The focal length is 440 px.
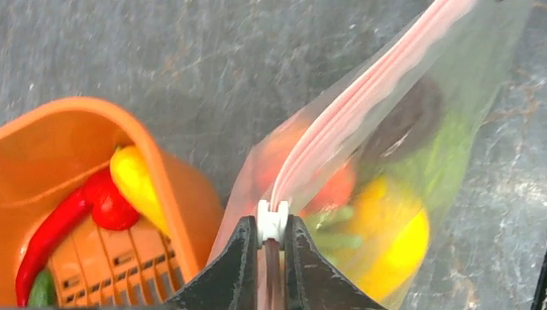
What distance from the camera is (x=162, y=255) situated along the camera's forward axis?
1.386 feet

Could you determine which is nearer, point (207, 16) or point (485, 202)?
point (485, 202)

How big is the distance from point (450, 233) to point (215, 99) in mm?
265

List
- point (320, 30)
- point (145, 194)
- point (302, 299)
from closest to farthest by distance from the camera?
point (302, 299), point (145, 194), point (320, 30)

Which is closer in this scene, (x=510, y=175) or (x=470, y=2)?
(x=470, y=2)

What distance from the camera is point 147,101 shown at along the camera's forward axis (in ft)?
1.591

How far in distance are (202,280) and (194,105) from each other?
394 mm

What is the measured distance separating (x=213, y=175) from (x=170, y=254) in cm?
9.0

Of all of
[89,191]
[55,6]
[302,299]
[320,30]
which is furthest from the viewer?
[55,6]

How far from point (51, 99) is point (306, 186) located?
472 millimetres

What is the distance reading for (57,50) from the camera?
53.3 centimetres

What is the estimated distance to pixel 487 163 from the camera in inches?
15.03

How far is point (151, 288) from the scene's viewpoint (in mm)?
421

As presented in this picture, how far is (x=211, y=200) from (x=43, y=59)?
1.023 ft

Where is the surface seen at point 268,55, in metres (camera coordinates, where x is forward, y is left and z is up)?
(0.458, 0.005, 0.103)

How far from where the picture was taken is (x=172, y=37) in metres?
0.493

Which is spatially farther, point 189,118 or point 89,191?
point 189,118

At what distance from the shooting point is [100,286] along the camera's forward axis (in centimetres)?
43.2

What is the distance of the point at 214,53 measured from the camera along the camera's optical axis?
1.559 feet

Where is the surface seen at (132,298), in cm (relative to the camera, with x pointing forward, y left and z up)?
(41.9, 13.7, -13.9)

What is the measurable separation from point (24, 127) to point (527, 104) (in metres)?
0.408

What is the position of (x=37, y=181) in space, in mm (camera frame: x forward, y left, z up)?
(395, 214, -24)

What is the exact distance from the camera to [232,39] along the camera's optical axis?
0.472 m
